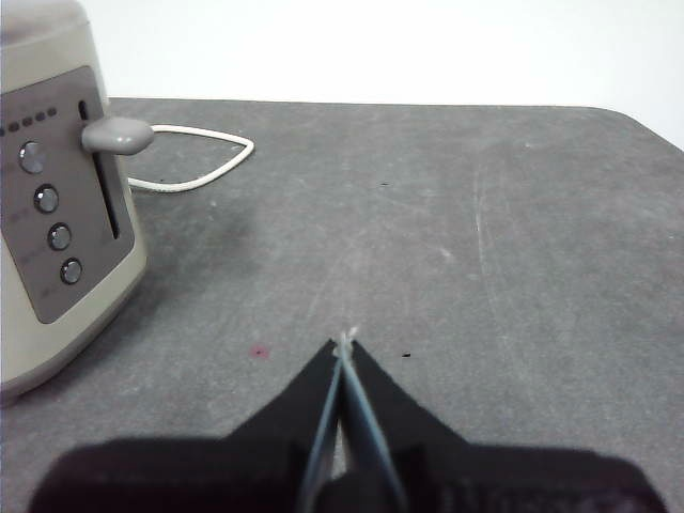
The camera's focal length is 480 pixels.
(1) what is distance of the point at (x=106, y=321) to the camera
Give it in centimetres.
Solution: around 28.3 centimetres
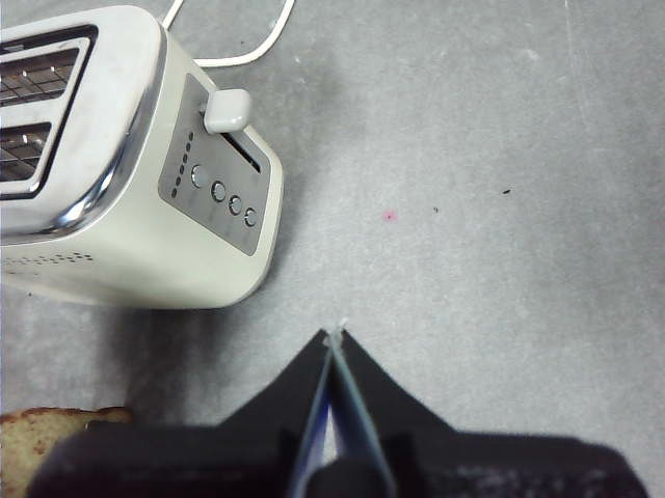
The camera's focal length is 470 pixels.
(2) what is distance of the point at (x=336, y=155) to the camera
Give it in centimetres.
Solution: around 40.8 centimetres
